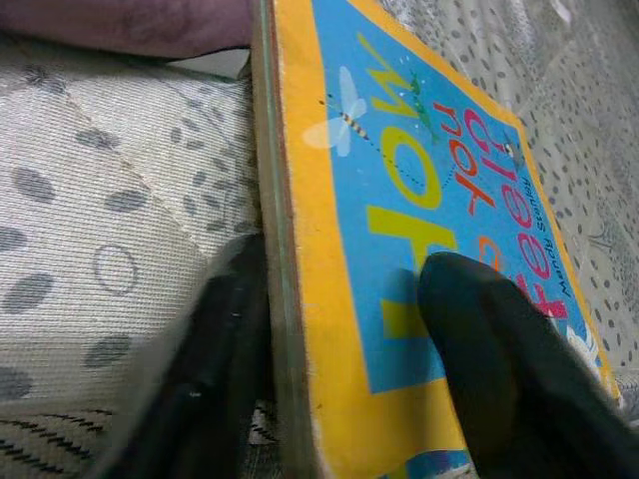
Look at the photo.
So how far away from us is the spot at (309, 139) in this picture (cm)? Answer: 10.6 cm
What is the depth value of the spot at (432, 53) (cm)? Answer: 19.5 cm
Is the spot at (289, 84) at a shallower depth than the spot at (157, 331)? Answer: No
